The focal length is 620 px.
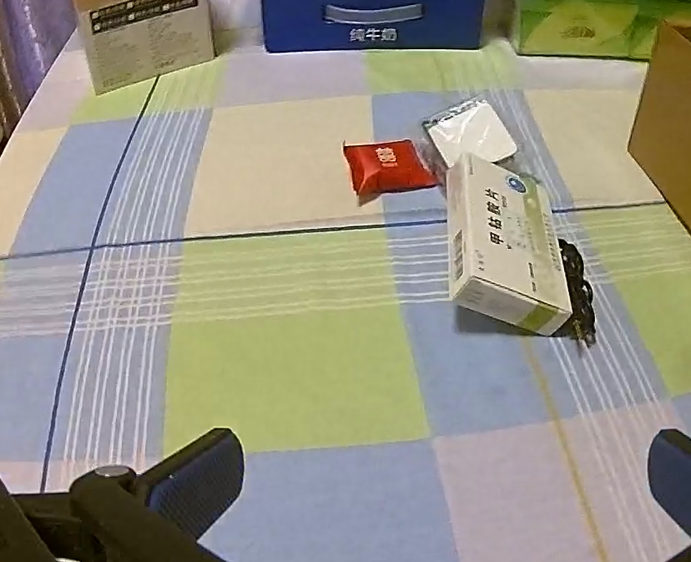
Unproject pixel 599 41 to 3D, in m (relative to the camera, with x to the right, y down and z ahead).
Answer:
(0.263, -0.259, 0.589)

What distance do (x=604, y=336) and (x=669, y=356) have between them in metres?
0.044

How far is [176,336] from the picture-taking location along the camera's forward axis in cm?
37.5

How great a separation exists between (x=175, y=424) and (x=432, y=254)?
201 millimetres

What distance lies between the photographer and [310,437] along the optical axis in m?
0.324

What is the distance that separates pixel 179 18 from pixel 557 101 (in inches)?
14.78

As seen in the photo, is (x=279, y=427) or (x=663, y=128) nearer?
(x=279, y=427)

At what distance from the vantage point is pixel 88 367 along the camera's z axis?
0.361 metres

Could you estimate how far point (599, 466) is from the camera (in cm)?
29.9

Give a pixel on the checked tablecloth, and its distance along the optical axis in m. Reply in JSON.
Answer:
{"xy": [286, 359], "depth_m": 0.361}

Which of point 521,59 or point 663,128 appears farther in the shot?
point 521,59

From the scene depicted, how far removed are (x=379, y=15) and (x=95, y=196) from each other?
1.067 feet

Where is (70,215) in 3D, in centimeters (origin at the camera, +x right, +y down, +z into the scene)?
(-21.8, -5.0, 45.5)

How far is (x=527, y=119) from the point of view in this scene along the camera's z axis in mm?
523

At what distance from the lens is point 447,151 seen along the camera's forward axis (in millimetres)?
448

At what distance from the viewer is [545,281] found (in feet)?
1.169

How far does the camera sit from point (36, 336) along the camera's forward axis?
377mm

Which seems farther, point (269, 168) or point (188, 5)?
point (188, 5)
